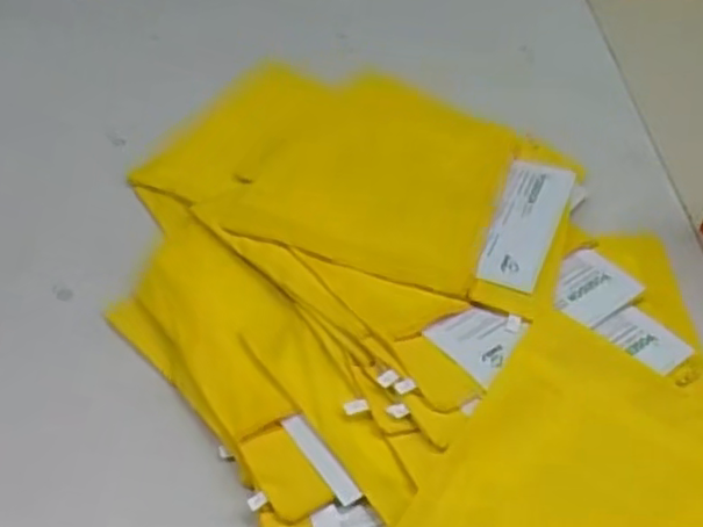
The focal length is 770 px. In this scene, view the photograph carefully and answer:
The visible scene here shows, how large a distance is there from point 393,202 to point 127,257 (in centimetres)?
26.2

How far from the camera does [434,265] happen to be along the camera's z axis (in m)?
0.72

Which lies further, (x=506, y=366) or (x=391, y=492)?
(x=506, y=366)

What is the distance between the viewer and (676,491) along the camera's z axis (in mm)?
555

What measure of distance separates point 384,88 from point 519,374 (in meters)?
0.44

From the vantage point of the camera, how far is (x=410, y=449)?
1.831ft

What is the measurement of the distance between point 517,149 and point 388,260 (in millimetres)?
237

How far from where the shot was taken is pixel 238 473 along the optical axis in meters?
0.56

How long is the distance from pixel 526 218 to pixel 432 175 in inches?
4.43

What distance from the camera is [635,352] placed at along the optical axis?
2.101ft

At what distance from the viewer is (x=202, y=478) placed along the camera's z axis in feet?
1.84

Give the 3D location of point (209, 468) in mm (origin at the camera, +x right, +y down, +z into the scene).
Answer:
(-104, 150, 565)

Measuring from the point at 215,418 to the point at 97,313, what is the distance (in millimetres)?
162

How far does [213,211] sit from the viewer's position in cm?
74.1

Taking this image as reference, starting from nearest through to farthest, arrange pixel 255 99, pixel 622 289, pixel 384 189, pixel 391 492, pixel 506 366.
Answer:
1. pixel 391 492
2. pixel 506 366
3. pixel 622 289
4. pixel 384 189
5. pixel 255 99

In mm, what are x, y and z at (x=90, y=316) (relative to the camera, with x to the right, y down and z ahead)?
(-223, 45, 664)

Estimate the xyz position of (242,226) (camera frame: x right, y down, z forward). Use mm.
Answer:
(-104, -35, 733)

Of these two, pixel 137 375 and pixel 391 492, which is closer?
pixel 391 492

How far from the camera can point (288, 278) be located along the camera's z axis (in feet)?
2.19

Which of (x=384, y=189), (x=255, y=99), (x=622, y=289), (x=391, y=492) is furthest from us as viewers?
(x=255, y=99)

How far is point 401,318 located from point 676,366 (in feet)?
0.76

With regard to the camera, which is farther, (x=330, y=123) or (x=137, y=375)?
(x=330, y=123)

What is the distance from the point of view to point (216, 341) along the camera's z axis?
0.63m
